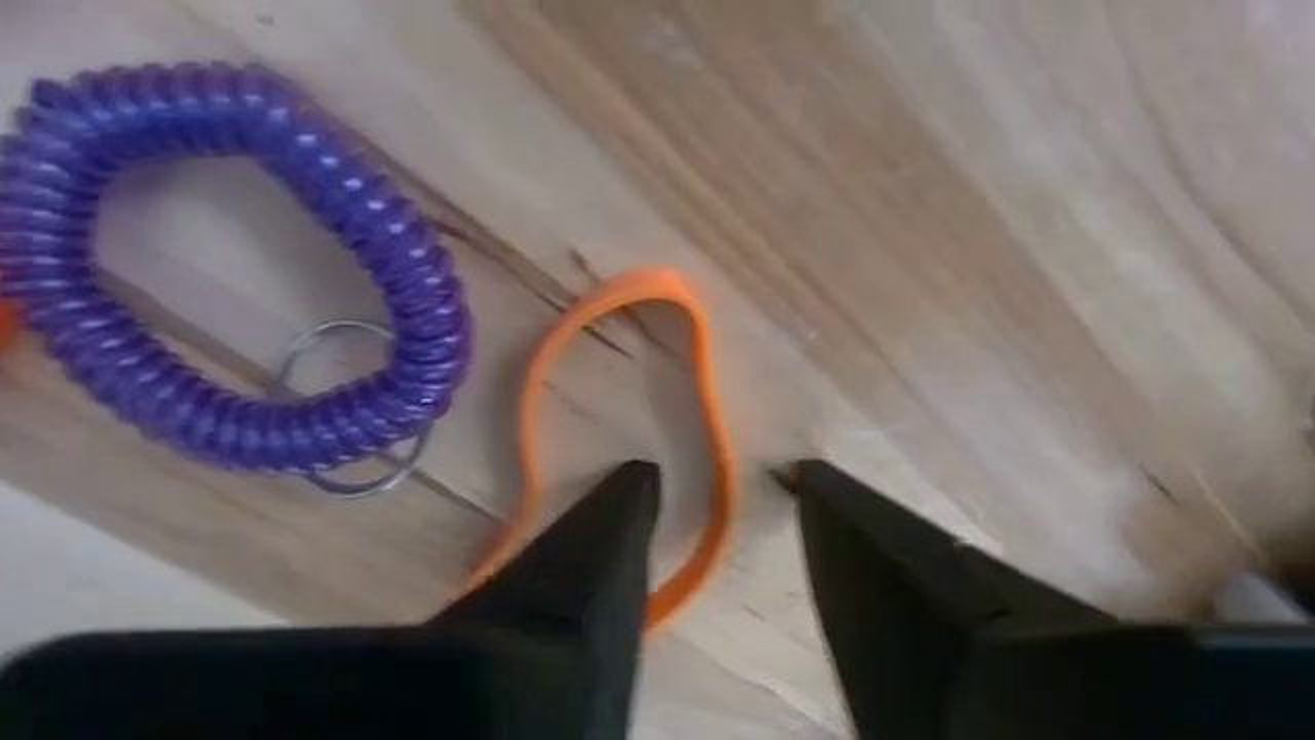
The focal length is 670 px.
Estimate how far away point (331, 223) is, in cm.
7.0
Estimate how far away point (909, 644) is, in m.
0.07
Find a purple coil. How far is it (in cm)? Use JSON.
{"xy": [120, 116], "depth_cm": 6.4}
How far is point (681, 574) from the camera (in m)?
0.11
